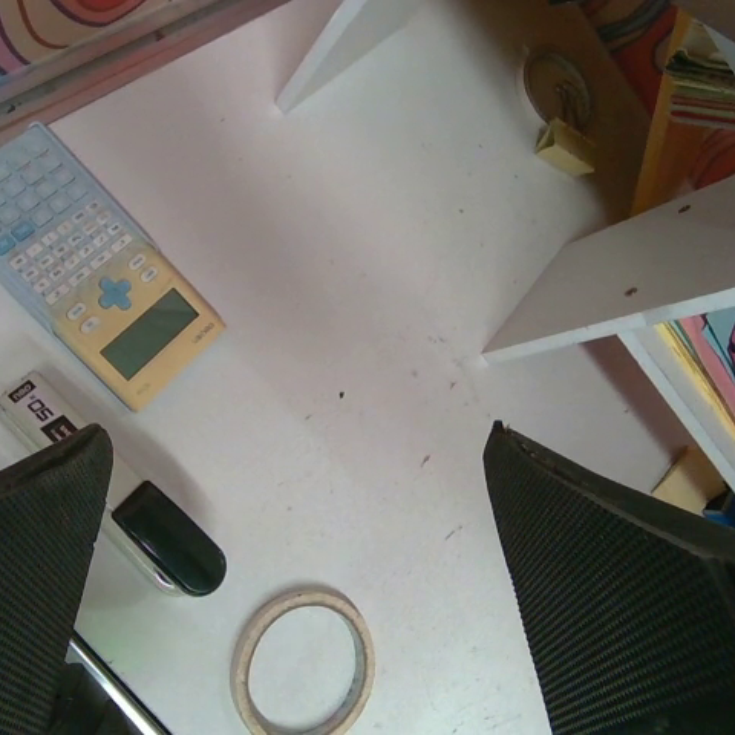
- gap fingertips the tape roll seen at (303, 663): 278 mm
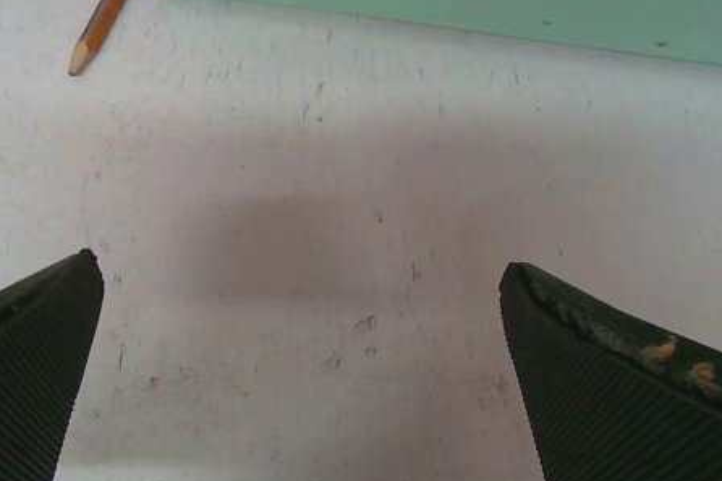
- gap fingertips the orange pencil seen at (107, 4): 139 mm
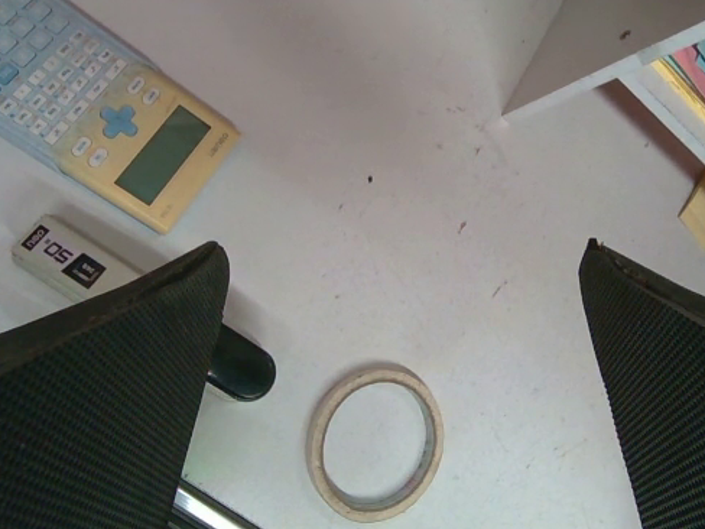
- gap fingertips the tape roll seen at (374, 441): 266 mm
